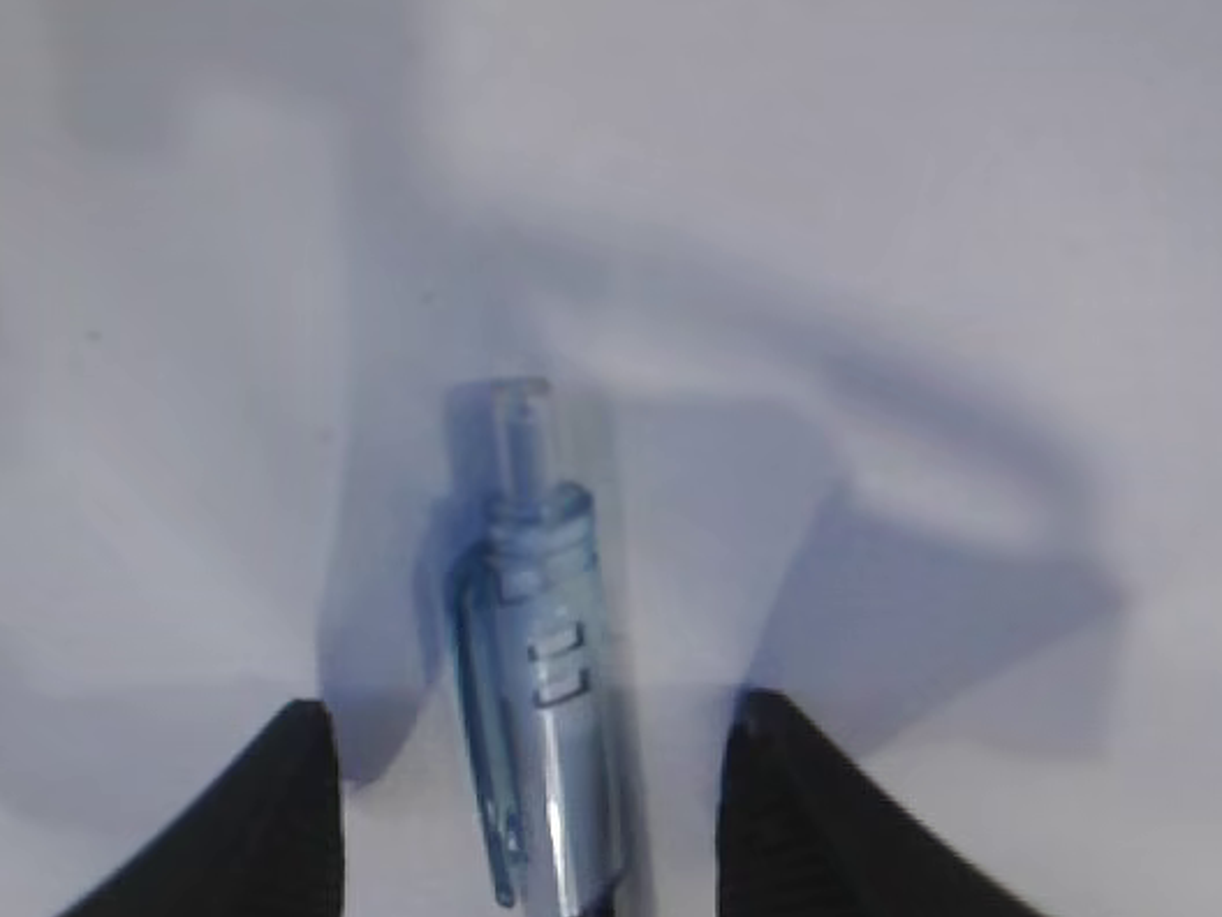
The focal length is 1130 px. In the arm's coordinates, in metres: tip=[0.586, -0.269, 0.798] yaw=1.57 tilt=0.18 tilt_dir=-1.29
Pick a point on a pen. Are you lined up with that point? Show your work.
Pen: at (524, 587)
Where the gripper would land: (521, 730)
Gap right in the image ~ 0.001 m
Gap up in the image ~ 0.021 m
Image right, in the arm's axes = (cos(yaw), sin(yaw)) = (cos(1.57), sin(1.57)) = (0.001, 1.000)
Image up, in the arm's axes = (-sin(yaw), cos(yaw)) = (-1.000, 0.001)
Move = gap right * image right + gap up * image up = 0.001 * (0.001, 1.000) + 0.021 * (-1.000, 0.001) = (-0.021, 0.001) m
Target = tip + move = (0.586, -0.269) + (-0.021, 0.001) = (0.565, -0.268) m
Distance to move = sqrt((-0.021)**2 + 0.001**2) = 0.021 m
Lined up (within 0.02 m)? 0.021 >= 0.02, so no
